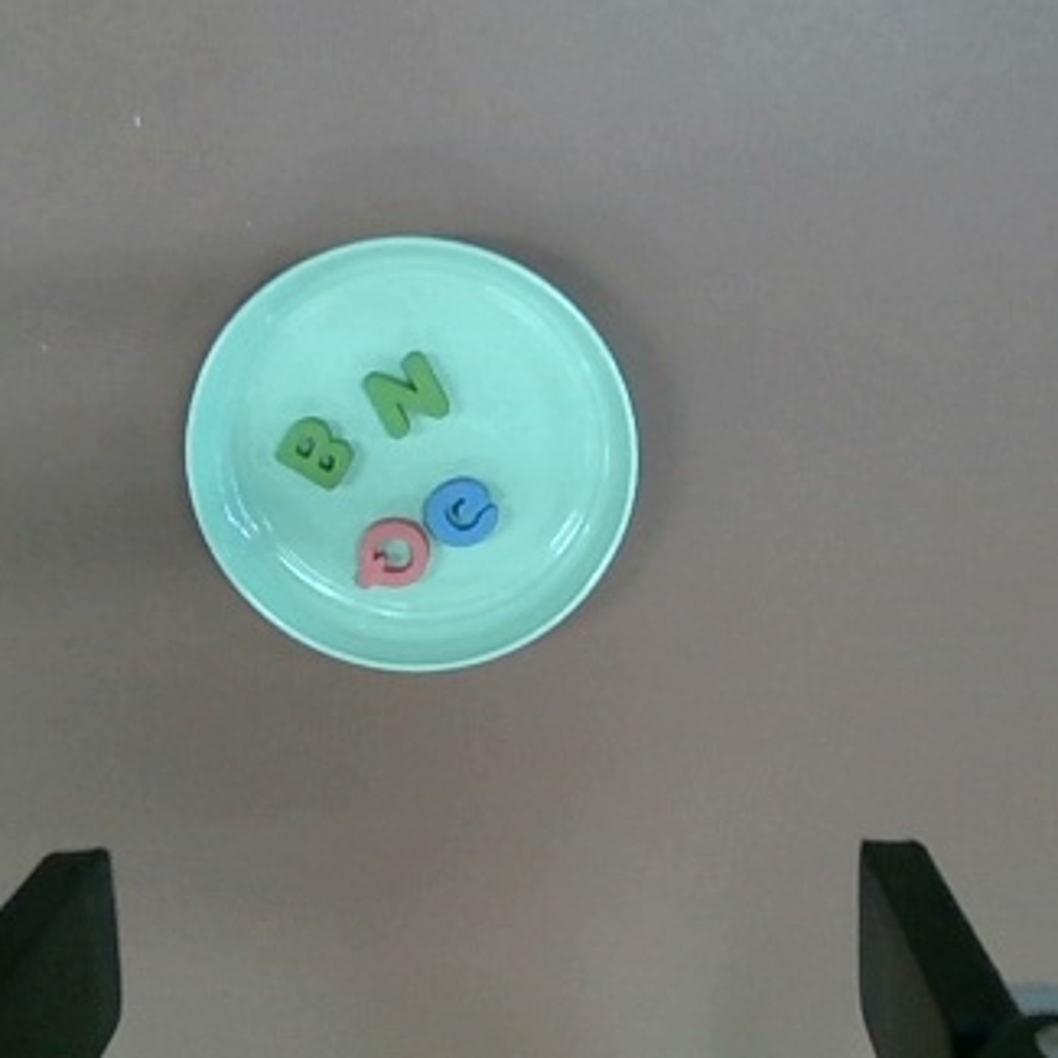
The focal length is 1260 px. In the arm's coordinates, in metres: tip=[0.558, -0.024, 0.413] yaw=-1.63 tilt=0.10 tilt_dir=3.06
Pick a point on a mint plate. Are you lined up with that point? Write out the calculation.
Mint plate: pixel (499, 356)
Spot straight below the gripper: (539, 342)
Offset right in the image ≈ -0.018 m
Offset up in the image ≈ -0.006 m
Image right, in the arm's axes = (cos(yaw), sin(yaw)) = (cos(-1.63), sin(-1.63)) = (-0.059, -0.998)
Image up, in the arm's axes = (-sin(yaw), cos(yaw)) = (0.998, -0.059)
Move = offset right × image right + offset up × image up = -0.018 × (-0.059, -0.998) + (-0.006) × (0.998, -0.059) = (-0.005, 0.018) m
New position = tip + move = (0.558, -0.024) + (-0.005, 0.018) = (0.553, -0.006) m
Distance to move = √((-0.005)² + 0.018²) = 0.019 m
Lined up (within 0.02 m)? 0.019 < 0.02, so yes
